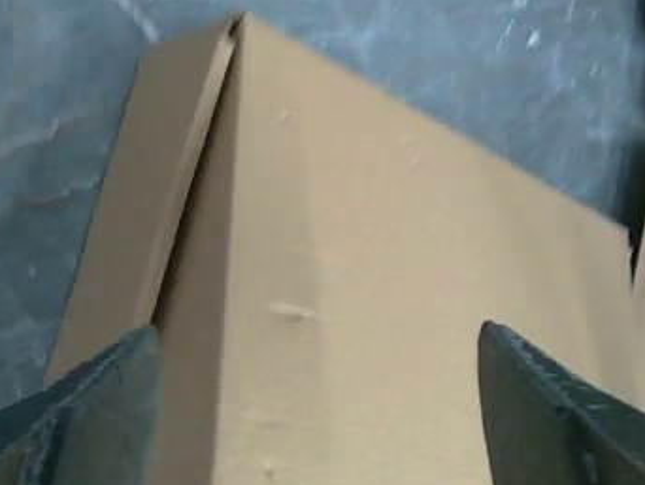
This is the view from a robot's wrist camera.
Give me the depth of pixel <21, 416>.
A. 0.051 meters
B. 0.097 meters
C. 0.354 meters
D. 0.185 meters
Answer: B
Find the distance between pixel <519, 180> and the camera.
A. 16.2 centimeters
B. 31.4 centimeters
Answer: B
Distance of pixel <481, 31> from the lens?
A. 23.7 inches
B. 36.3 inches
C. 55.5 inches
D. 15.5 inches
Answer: D
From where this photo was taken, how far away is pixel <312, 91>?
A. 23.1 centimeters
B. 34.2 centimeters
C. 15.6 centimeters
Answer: A
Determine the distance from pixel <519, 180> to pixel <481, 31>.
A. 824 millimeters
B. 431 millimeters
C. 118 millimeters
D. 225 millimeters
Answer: C
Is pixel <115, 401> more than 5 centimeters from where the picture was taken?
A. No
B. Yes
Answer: B
